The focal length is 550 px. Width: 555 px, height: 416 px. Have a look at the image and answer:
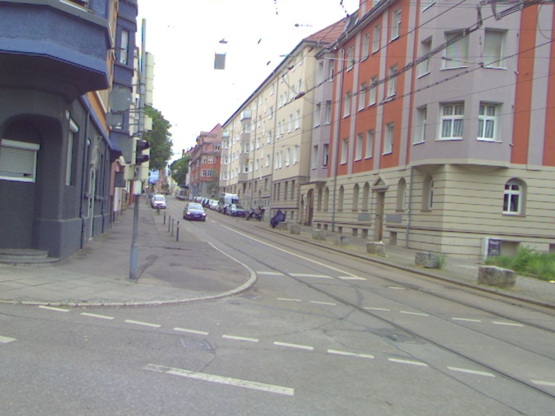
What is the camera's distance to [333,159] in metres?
44.2

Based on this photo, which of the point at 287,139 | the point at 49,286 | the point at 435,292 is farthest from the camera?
the point at 287,139

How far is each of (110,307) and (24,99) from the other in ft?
17.7

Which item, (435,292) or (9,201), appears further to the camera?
(435,292)

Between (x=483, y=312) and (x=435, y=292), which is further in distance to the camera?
(x=435, y=292)

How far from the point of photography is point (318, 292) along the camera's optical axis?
13013 millimetres

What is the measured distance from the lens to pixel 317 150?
4743 cm

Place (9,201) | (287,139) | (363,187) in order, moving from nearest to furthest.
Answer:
(9,201)
(363,187)
(287,139)

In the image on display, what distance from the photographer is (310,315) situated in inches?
388

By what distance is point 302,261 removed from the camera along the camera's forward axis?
21.0m

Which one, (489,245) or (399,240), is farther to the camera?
(399,240)

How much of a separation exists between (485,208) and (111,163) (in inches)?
747

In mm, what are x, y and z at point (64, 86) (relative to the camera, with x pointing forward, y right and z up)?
(11723, -4699, 2586)

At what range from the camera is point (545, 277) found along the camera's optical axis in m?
19.6

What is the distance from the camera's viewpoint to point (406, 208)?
31992 mm

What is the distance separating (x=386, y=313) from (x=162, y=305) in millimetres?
4331

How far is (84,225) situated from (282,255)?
8.85 metres

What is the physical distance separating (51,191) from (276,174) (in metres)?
50.5

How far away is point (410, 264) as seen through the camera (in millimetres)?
22100

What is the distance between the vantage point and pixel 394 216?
33463 millimetres

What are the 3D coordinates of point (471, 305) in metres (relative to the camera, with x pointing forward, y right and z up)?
(13.34, 4.28, -2.13)

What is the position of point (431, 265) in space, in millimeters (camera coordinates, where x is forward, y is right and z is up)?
(20872, 5348, -1975)

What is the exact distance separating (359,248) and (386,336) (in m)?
19.7
